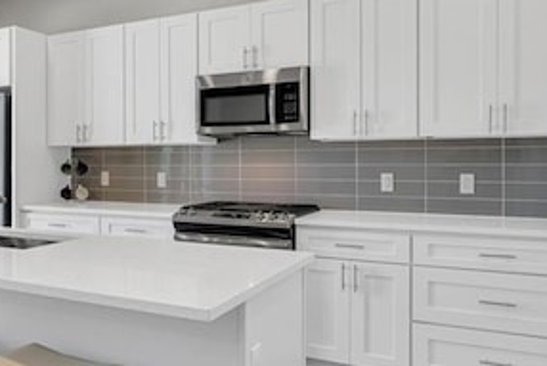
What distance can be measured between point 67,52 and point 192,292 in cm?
346

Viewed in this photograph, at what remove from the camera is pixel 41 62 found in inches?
174

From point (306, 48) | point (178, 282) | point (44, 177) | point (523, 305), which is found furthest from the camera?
point (44, 177)

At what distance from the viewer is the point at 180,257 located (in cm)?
207

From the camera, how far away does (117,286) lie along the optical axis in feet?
5.15

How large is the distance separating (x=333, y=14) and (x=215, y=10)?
794mm

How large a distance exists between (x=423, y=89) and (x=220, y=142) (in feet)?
4.65

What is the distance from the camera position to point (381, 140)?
3916 millimetres

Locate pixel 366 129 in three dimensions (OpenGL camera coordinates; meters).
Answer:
(0.50, 0.31, -3.71)

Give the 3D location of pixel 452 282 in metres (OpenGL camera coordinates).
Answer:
(0.84, -0.49, -3.25)

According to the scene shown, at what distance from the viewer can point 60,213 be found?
4118 mm

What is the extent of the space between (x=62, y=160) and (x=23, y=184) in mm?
547

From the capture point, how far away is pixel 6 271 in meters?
1.70

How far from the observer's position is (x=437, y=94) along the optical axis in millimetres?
3571

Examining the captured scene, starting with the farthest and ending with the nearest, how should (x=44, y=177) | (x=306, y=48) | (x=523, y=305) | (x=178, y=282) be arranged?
(x=44, y=177) > (x=306, y=48) > (x=523, y=305) > (x=178, y=282)

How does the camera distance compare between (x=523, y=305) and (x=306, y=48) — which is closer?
(x=523, y=305)

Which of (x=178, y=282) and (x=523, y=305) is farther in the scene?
(x=523, y=305)

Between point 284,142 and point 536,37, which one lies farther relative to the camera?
point 284,142

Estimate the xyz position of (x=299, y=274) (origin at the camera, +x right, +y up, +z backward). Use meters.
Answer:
(0.07, -0.31, -2.13)

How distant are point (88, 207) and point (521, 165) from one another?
2.69 metres

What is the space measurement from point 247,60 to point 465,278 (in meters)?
1.79

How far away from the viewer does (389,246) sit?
3.35 metres

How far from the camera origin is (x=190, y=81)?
4086mm
